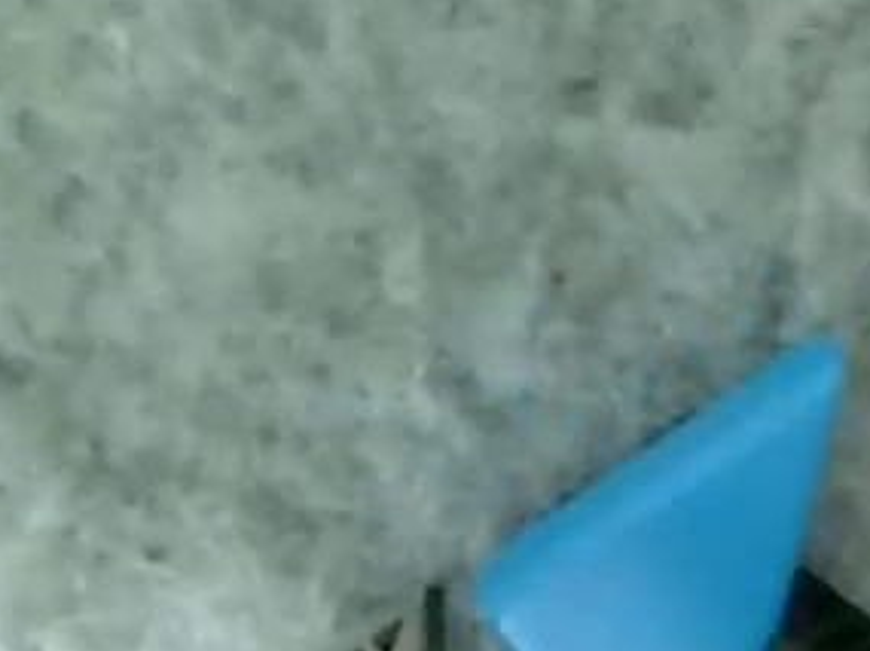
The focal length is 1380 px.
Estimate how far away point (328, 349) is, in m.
0.11
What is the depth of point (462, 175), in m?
0.10
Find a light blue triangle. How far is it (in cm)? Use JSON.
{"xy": [642, 597], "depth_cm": 10.9}
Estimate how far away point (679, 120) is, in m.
0.10
